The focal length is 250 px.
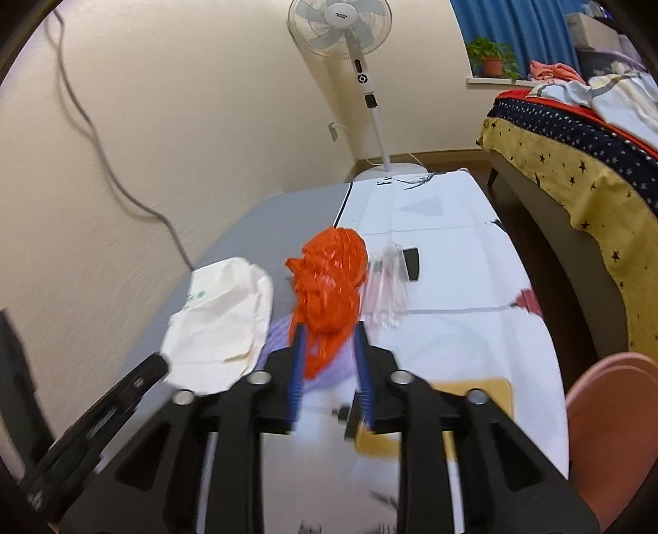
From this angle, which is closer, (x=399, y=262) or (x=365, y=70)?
(x=399, y=262)

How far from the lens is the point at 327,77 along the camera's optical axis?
106.8 centimetres

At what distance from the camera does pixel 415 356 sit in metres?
0.18

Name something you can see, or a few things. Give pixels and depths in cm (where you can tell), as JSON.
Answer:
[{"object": "white printed cloth", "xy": [452, 263], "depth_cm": 24.2}, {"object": "standing fan", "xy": [354, 41]}, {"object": "starred cover", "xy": [576, 164]}, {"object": "clear plastic wrapper", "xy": [387, 296]}, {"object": "pink basin", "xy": [613, 444]}]

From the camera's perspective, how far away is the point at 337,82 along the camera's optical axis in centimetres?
109.9

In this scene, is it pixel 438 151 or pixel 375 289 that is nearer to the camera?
pixel 375 289

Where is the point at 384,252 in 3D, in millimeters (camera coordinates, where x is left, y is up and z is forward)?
(-64, 20, 288)

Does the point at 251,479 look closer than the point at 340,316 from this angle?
Yes

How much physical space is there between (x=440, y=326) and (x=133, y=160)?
451 mm

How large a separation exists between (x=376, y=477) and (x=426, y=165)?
1428mm

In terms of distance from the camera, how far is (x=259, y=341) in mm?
215

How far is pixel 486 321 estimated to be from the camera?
178 millimetres

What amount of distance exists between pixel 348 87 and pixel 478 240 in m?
1.28

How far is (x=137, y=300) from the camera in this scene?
292 mm

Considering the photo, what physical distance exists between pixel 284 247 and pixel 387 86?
1206 mm

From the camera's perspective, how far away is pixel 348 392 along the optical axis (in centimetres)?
17.3

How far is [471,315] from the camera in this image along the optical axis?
188 millimetres

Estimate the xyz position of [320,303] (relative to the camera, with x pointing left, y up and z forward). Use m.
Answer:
(0.006, -0.026, 0.193)
